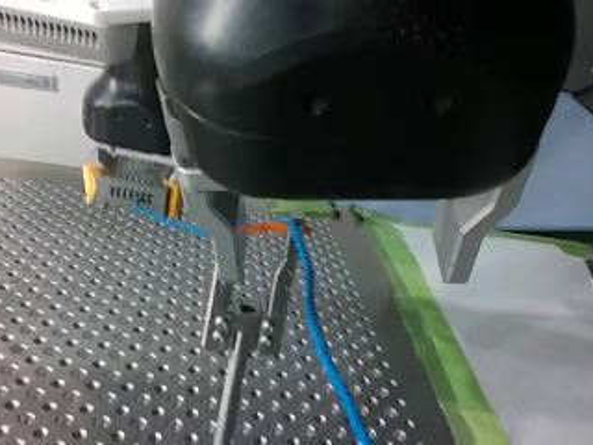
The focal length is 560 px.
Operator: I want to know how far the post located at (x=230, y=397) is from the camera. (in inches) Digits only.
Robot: 9.5
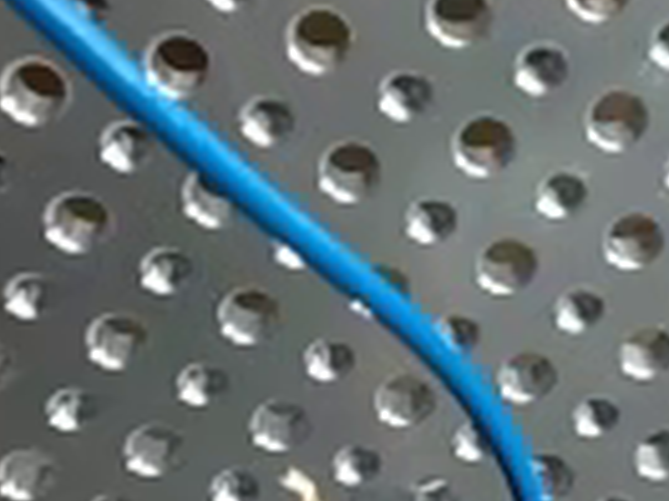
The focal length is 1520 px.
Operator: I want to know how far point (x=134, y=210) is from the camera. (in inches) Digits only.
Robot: 9.1
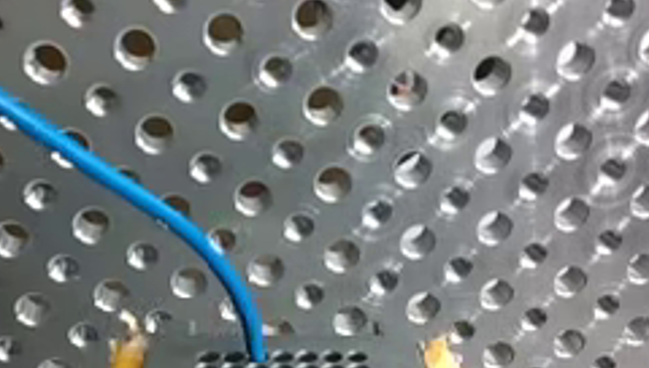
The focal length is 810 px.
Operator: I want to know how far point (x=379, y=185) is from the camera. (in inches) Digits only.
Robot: 8.0
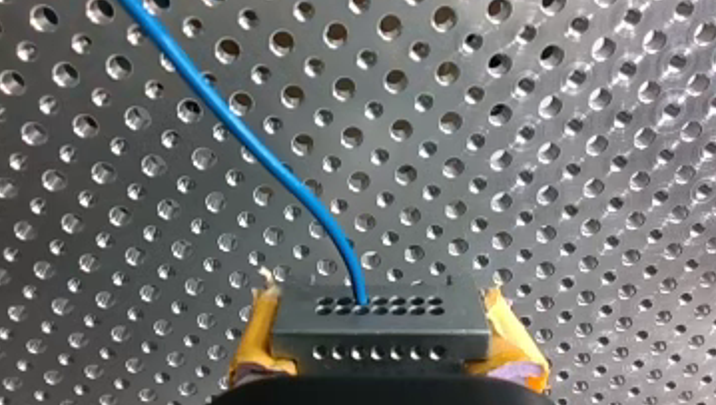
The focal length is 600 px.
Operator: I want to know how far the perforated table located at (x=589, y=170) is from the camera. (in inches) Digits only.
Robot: 10.1
